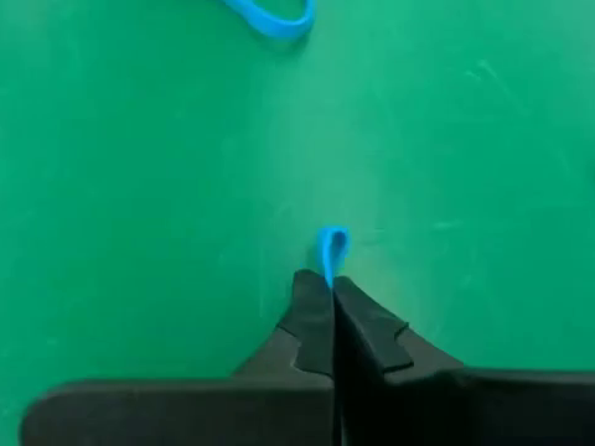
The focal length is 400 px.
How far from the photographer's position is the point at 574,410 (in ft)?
0.117

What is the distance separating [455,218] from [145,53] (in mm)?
118

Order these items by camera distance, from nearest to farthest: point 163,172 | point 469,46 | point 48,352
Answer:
1. point 48,352
2. point 163,172
3. point 469,46

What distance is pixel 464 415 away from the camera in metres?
0.040

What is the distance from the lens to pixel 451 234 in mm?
120

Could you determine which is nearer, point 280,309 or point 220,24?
point 280,309

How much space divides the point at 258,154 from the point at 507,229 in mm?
79

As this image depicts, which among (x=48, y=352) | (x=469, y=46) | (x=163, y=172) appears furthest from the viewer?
(x=469, y=46)

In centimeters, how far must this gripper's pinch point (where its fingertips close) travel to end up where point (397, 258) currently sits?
2.3

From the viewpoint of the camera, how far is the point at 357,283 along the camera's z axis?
4.49 inches

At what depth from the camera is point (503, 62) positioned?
0.473 feet

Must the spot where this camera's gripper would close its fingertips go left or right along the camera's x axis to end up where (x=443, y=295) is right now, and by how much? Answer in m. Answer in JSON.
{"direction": "right", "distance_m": 0.032}

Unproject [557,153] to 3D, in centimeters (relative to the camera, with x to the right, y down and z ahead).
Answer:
(8.4, -2.3, 13.1)

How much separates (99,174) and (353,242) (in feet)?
0.265

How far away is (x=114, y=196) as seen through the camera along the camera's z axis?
121 millimetres

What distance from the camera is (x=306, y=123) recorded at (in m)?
0.133

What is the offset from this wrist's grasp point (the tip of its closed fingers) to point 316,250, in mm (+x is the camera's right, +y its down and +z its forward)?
(-3, -11, 8)

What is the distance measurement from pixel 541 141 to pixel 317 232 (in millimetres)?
81

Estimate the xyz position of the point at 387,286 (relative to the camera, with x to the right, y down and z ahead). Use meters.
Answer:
(0.025, 0.018, 0.114)

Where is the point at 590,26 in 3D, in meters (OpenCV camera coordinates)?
(0.110, -0.074, 0.152)

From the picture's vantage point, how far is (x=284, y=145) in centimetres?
12.9

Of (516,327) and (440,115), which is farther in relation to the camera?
(440,115)

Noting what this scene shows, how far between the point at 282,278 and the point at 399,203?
4.2 cm

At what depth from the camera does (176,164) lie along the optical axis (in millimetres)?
126

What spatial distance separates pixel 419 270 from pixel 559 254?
0.042 meters

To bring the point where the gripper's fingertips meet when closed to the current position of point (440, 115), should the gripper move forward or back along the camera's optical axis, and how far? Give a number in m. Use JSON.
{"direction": "forward", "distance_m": 0.026}

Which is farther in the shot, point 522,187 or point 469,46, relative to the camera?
point 469,46
